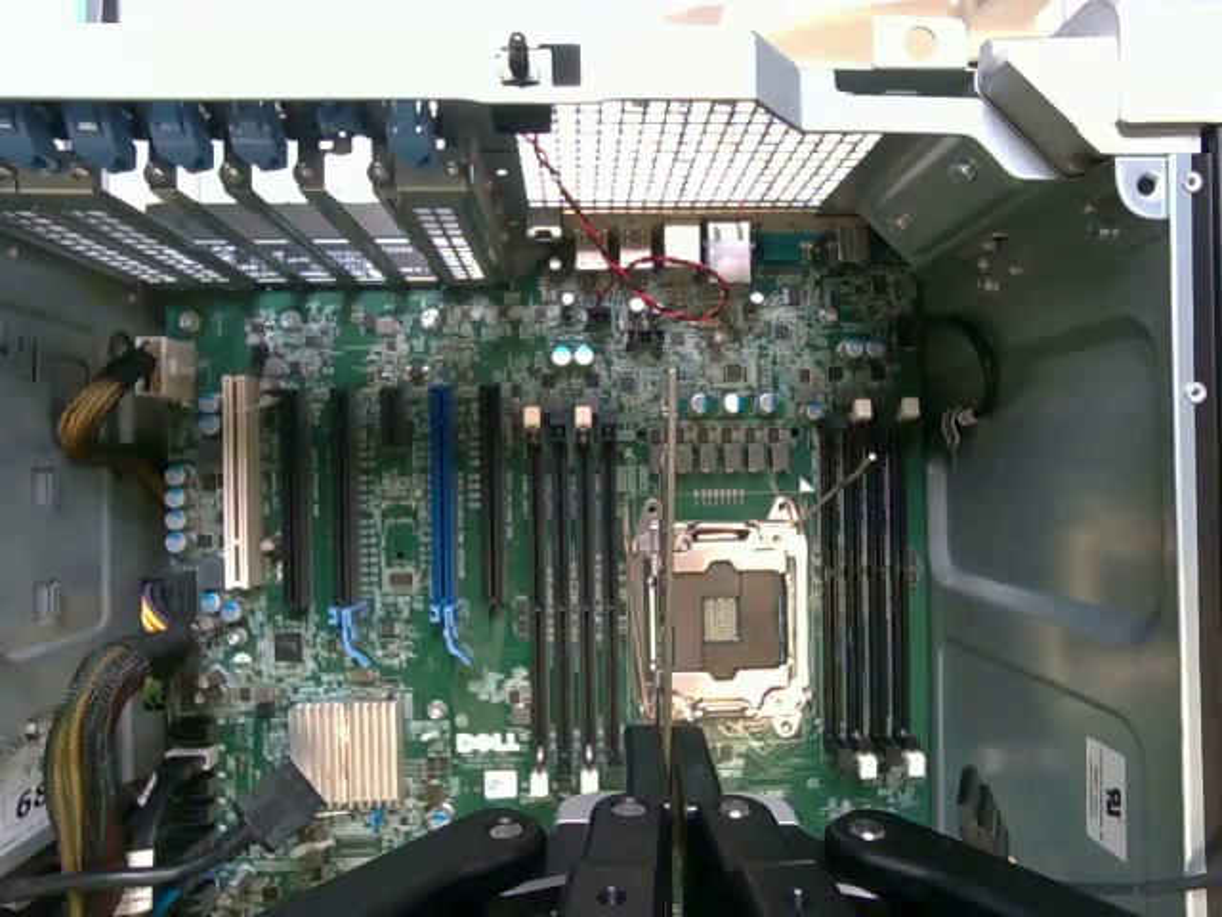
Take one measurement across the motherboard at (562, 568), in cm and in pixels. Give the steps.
True span ≈ 31.0 cm
Edges: (201, 604), (923, 534)
Apparent span = √((923 - 201)² + (604 - 534)²) = 725 px
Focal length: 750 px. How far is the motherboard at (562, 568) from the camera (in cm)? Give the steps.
Depth = focal length · true span / apparent span = 750 · 31.0 / 725 = 32.1 cm
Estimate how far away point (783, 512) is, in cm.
32.9
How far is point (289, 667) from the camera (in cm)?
31.9
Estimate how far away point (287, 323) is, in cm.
31.9
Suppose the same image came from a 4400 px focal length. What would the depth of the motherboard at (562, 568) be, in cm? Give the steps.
Depth = focal length · true span / apparent span = 4400 · 31.0 / 725 = 188.1 cm
